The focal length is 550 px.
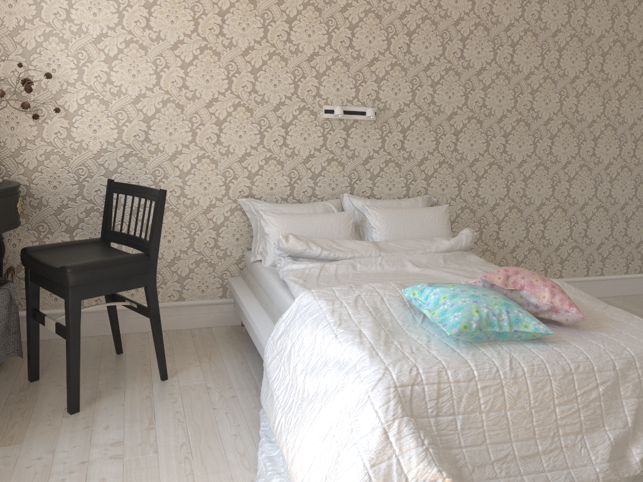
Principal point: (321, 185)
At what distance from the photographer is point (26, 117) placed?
2.70 m

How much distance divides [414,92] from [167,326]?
197 centimetres

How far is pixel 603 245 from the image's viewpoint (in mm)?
3991

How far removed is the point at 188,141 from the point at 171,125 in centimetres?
12

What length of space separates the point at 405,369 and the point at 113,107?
6.69ft

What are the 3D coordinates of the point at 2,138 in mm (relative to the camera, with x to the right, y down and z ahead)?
(-1538, -226, 2675)

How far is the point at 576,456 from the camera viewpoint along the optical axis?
5.09 ft

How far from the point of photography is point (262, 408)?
6.99 feet

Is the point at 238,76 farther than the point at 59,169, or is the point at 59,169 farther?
the point at 238,76

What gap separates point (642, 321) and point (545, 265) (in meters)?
1.91

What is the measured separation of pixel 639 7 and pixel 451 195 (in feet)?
6.29

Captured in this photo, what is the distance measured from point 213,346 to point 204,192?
31.9 inches

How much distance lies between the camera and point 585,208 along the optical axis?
390 cm

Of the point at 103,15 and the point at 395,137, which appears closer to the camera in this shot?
the point at 103,15

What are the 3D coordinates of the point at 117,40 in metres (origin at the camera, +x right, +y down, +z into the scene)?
(-1.03, -0.73, 2.79)

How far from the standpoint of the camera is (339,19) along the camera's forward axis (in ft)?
10.3

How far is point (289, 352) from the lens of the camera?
1901mm

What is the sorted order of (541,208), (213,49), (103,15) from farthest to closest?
(541,208) → (213,49) → (103,15)

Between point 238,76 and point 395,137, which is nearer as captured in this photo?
point 238,76

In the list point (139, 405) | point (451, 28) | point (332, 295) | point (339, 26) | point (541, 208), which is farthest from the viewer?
point (541, 208)

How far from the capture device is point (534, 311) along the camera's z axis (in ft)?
6.24

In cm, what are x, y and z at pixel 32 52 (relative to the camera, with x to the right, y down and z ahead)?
(-139, -64, 267)

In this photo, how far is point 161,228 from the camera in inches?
92.0
